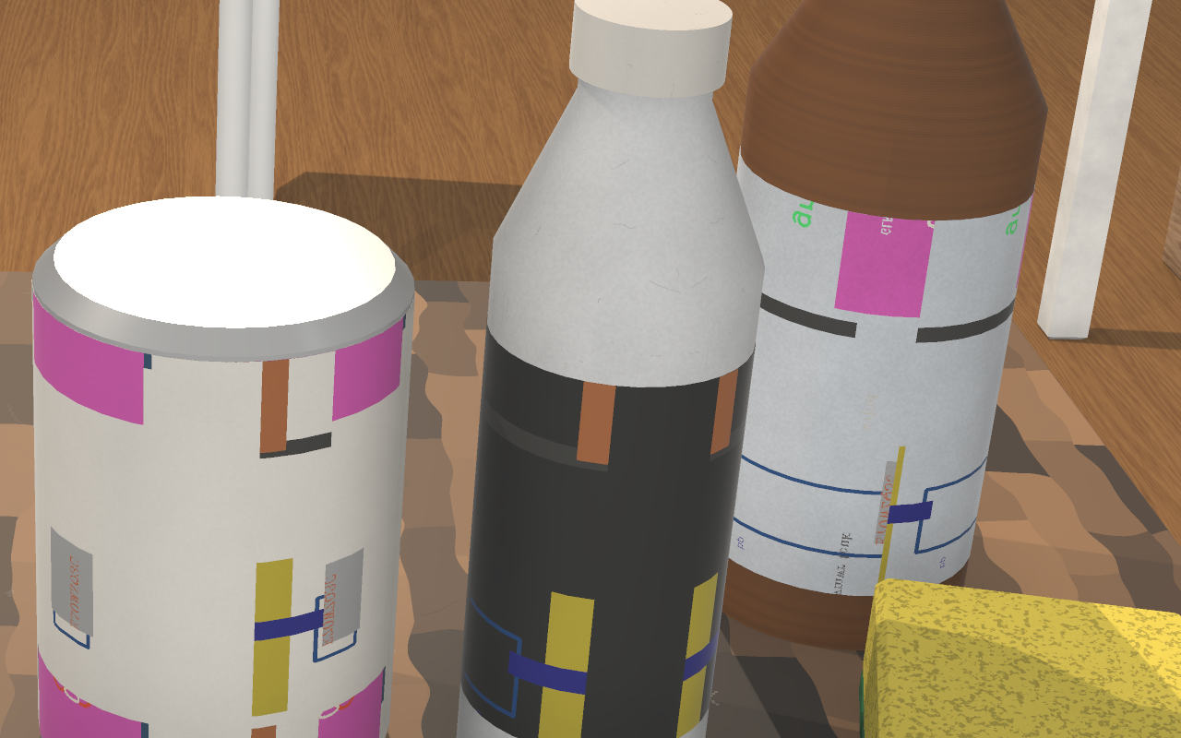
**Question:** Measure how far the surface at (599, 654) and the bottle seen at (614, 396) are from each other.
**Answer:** 5.8 centimeters

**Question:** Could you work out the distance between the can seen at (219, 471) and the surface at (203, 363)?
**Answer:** 2.3 centimeters

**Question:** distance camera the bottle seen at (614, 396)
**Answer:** 45.2 centimeters

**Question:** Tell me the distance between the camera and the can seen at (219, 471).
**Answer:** 44.2 centimeters

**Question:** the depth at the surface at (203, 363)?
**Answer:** 43.2 centimeters

